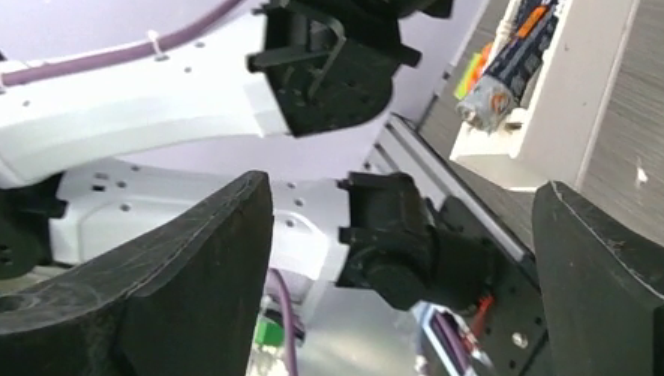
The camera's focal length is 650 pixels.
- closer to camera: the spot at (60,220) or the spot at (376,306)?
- The spot at (60,220) is nearer.
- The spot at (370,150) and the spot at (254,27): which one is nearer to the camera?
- It looks like the spot at (254,27) is nearer.
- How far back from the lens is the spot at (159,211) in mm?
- Approximately 443 mm.
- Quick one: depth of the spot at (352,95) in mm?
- It's about 351 mm away.
